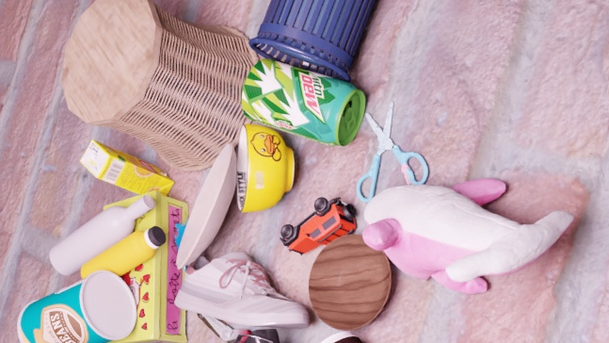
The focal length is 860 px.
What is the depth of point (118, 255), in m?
1.208
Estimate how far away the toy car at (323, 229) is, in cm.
110.4
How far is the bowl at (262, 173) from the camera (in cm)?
115.4
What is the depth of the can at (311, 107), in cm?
111.5
